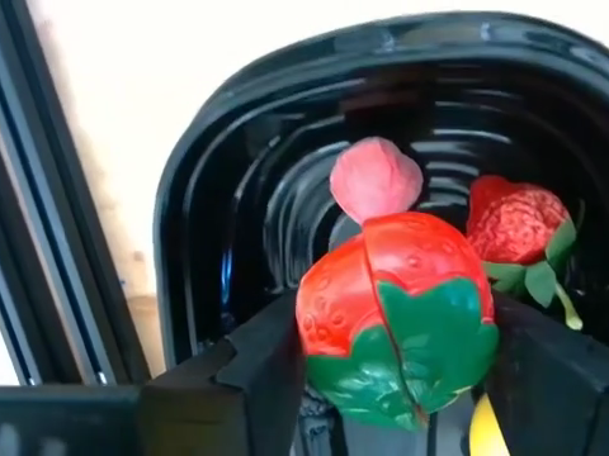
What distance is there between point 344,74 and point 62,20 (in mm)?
166

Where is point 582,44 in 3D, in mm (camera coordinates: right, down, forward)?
(62, -41, 85)

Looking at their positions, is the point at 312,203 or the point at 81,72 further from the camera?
the point at 81,72

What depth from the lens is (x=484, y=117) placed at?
0.122 m

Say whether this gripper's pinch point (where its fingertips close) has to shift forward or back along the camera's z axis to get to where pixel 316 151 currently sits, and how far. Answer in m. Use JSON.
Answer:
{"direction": "forward", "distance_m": 0.042}

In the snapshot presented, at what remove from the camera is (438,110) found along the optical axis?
0.408 feet

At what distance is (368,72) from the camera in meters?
0.103

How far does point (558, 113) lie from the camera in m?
0.103

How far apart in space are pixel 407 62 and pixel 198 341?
11.0 cm

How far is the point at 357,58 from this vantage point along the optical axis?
10.1cm

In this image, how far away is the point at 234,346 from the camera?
0.235 feet

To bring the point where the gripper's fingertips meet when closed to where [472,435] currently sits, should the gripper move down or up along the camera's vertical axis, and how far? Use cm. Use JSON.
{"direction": "down", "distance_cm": 4.4}

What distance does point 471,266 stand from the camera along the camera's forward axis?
7.6cm

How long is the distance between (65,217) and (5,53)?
0.078m

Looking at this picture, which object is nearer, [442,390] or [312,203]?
[442,390]

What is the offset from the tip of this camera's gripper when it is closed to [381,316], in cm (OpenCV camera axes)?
(-0.6, -0.4, -3.4)

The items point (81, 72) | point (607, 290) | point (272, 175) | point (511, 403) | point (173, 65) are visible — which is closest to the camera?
point (511, 403)

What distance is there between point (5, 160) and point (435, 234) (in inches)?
9.41

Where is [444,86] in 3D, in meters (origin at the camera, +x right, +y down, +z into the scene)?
(0.038, -0.038, 0.108)

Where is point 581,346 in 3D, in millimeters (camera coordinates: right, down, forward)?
(47, 20, 65)

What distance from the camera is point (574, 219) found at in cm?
11.8

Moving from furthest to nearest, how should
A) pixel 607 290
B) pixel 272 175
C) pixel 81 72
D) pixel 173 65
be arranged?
pixel 81 72 → pixel 173 65 → pixel 272 175 → pixel 607 290

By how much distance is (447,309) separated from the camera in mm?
73

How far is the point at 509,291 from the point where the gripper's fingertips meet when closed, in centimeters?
3.8

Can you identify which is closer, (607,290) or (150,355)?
(607,290)

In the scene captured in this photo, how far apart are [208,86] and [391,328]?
0.467 ft

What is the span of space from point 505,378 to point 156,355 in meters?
0.191
